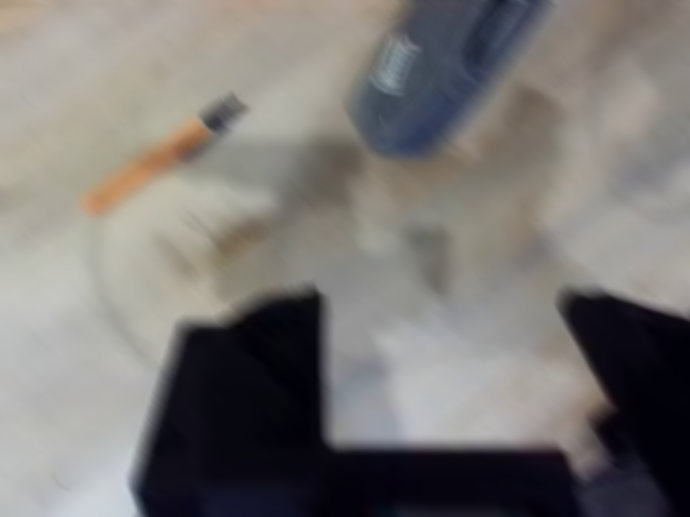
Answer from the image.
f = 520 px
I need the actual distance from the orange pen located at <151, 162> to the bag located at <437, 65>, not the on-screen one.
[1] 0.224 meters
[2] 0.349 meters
[1] 0.224 meters

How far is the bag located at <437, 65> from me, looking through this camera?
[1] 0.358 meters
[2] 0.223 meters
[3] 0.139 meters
[1] 0.358 meters

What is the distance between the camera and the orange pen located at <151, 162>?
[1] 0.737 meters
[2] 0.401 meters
[2] 0.401 meters

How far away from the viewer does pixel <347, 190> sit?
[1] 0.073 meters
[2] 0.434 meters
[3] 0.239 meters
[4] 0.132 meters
[2] 0.434 meters

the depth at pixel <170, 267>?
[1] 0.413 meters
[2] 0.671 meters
[1] 0.413 meters

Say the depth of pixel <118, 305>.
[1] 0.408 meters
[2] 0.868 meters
[1] 0.408 meters

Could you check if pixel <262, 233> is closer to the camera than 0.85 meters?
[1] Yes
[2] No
[1] Yes

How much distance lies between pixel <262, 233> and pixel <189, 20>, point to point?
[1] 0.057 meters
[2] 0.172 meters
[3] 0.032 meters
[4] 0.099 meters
[2] 0.172 meters

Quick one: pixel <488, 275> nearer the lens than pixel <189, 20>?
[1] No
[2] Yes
[1] No

